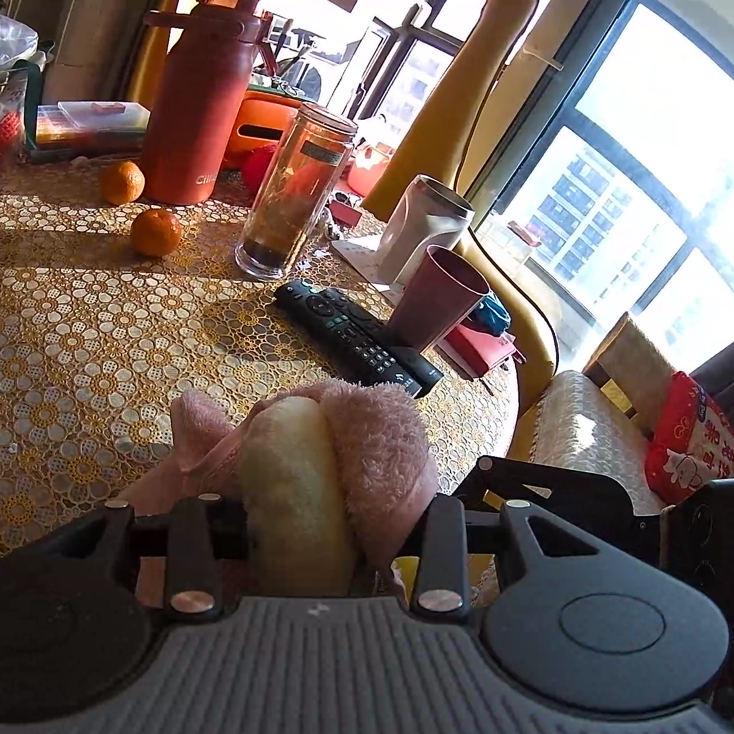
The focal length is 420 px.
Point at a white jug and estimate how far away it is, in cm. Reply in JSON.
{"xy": [423, 226], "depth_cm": 45.7}
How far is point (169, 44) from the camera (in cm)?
106.0
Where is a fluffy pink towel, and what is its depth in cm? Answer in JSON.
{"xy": [372, 446], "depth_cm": 10.8}
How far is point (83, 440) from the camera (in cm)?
23.0
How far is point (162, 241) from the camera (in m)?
0.362
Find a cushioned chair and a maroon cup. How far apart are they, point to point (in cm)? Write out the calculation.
Cushioned chair: at (587, 429), depth: about 66.3 cm
Maroon cup: at (435, 300), depth: about 39.3 cm
Gap across the image: about 42.5 cm
Depth gap = 66.3 - 39.3 = 27.0 cm
Distance = sqrt(gap across the image^2 + depth gap^2) = sqrt(42.5^2 + 27.0^2) = 50.4 cm
